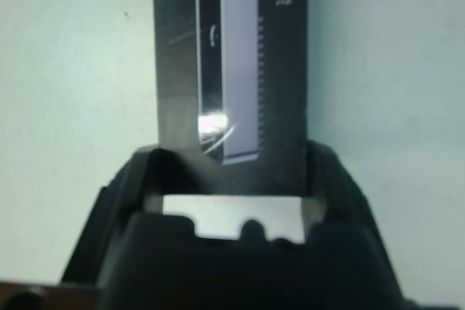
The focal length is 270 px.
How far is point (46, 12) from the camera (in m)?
0.156
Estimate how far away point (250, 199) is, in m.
0.162
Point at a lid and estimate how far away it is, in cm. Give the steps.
Location: (229, 52)
Endpoints: (156, 73), (307, 73)
Size in pixels = 307 - 156 = 151 px
Physical size ≈ 5.7 cm
Distance = focal length * physical size / size in pixels = 270 * 5.7 / 151 = 10.2 cm
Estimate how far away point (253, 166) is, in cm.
10.2
